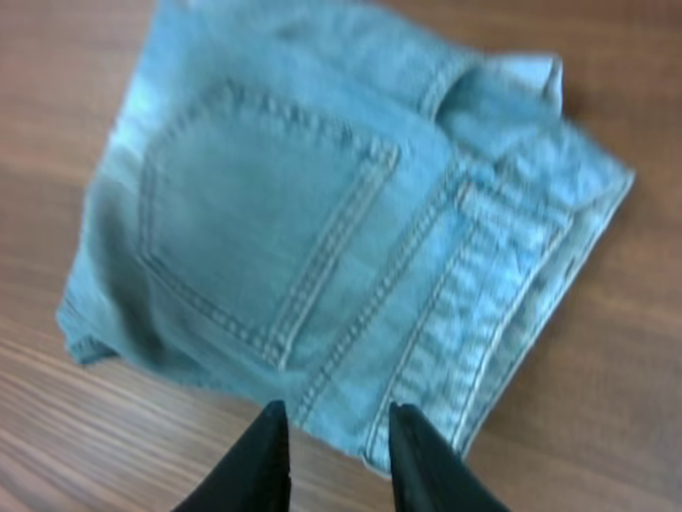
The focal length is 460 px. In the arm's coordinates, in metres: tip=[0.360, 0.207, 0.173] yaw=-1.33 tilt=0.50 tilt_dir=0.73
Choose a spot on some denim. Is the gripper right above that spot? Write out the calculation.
Denim: at (355, 198)
Going straight down, the gripper lands at: (420, 328)
Error right in the picture ≈ -0.034 m
Error up in the picture ≈ 0.066 m
Picture right, in the arm's axes = (cos(yaw), sin(yaw)) = (cos(-1.33), sin(-1.33)) = (0.238, -0.971)
Picture up, in the arm's axes = (-sin(yaw), cos(yaw)) = (0.971, 0.238)
Move = error right × picture right + error up × picture up = -0.034 × (0.238, -0.971) + 0.066 × (0.971, 0.238) = (0.056, 0.049) m
New position = tip + move = (0.360, 0.207) + (0.056, 0.049) = (0.416, 0.256) m
Distance to move = √(0.056² + 0.049²) = 0.074 m
Lined up (within 0.02 m)? 0.074 ≥ 0.02, so no
